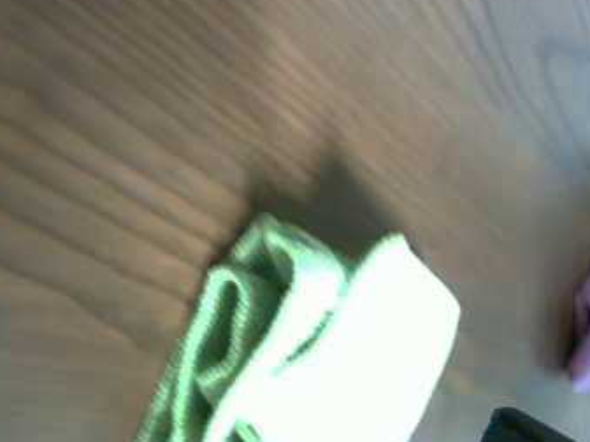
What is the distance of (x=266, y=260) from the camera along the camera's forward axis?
220 mm

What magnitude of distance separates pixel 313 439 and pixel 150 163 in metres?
0.131

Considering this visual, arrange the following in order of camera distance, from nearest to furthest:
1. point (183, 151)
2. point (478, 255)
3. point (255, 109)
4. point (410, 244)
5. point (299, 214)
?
point (183, 151) → point (255, 109) → point (299, 214) → point (410, 244) → point (478, 255)

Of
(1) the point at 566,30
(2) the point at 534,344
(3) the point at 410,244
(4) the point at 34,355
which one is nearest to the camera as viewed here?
(4) the point at 34,355

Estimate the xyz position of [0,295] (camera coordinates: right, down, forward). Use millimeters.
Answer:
(-90, 23, 164)

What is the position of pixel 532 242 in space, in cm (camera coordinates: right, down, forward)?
(18.0, 1.7, 46.7)

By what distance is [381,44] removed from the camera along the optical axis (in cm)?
27.9

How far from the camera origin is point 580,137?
49.4 centimetres

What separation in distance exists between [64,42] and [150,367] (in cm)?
12.1

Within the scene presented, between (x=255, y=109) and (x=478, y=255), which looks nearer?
(x=255, y=109)

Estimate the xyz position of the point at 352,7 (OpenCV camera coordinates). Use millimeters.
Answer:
(24, -94, 259)

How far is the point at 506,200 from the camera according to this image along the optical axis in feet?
1.367

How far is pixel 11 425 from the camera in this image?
17.4 centimetres

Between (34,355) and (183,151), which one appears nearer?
(34,355)

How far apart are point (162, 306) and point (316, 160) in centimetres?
9.8

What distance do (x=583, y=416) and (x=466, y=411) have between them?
32.1 centimetres

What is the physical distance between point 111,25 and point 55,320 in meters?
0.097

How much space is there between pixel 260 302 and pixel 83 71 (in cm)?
10.1

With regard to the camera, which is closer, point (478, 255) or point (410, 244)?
point (410, 244)

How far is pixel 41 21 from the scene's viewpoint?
158 mm

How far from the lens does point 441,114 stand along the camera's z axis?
1.089ft

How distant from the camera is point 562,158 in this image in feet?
1.559

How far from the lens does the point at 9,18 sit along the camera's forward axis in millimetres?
151
